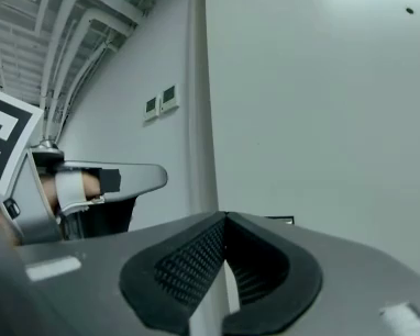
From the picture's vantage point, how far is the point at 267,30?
0.775 feet

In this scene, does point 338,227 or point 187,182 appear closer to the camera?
point 338,227

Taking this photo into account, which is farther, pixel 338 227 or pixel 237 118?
pixel 237 118

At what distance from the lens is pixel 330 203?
0.197 metres

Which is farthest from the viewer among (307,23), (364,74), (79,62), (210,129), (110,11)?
(79,62)

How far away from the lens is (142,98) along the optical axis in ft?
2.072

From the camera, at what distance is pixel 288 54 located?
220 mm

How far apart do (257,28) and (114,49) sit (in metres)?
1.205

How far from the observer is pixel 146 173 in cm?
16.0

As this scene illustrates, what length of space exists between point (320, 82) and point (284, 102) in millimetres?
66

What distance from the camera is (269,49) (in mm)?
239

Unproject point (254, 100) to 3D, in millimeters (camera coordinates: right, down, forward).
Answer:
(76, -115, 259)

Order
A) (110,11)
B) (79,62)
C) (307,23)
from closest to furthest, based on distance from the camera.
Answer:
(307,23) < (110,11) < (79,62)

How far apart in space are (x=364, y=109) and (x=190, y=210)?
434mm

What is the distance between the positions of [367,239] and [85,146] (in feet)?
5.317

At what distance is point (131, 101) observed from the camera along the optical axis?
0.697 meters

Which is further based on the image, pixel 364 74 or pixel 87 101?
pixel 87 101

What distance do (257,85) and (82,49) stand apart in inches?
62.87

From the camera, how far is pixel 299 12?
19.7cm

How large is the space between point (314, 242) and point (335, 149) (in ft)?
0.616

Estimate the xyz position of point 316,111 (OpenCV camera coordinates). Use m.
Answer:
(0.157, -0.079, 0.204)

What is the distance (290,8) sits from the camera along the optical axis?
20.5cm

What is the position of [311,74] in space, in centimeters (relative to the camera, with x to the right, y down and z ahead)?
(16.1, -14.3, 20.2)
